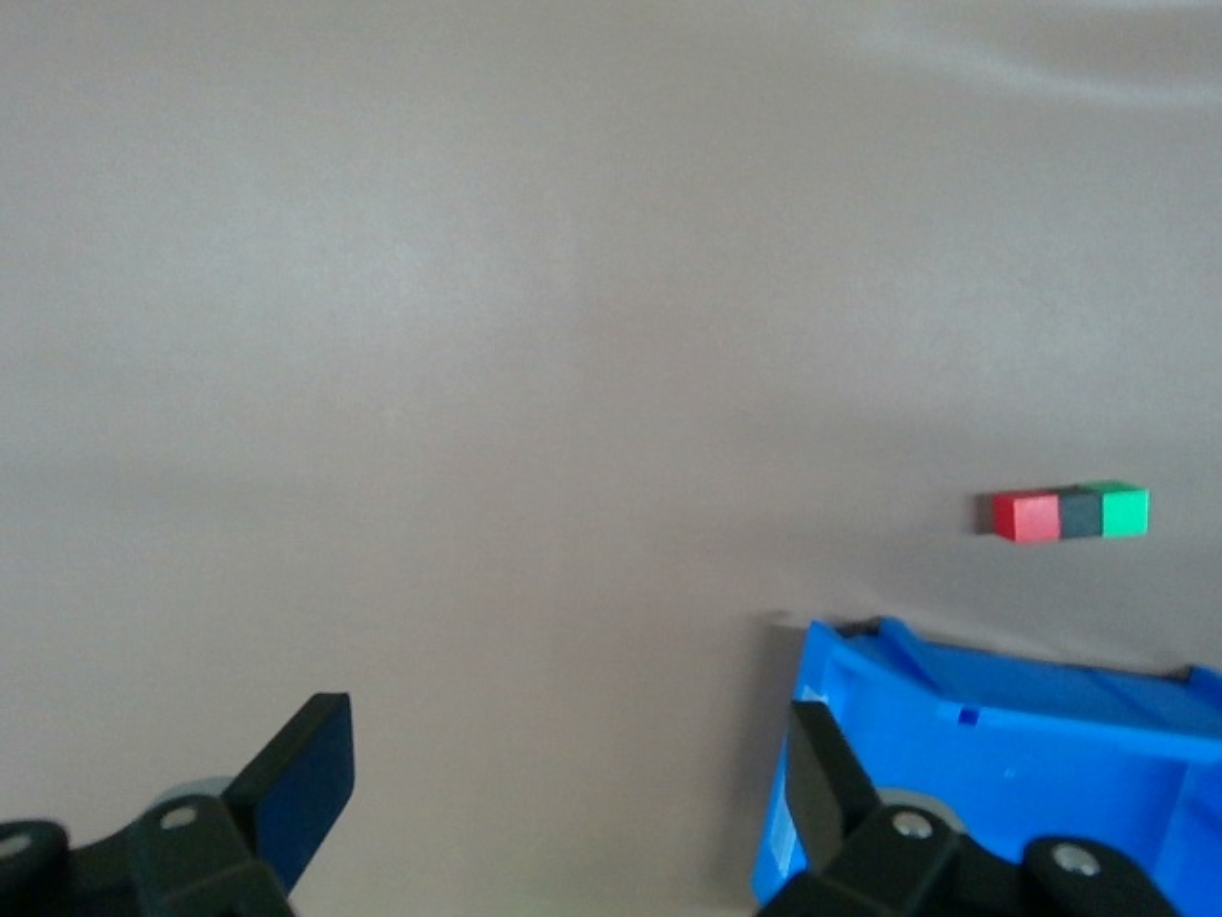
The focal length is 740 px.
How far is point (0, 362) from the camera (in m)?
0.60
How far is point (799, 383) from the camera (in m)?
0.59
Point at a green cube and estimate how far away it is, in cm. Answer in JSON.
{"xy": [1127, 501], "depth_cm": 56.2}
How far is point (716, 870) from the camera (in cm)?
65.8
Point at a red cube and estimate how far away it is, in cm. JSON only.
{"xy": [1024, 514], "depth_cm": 56.9}
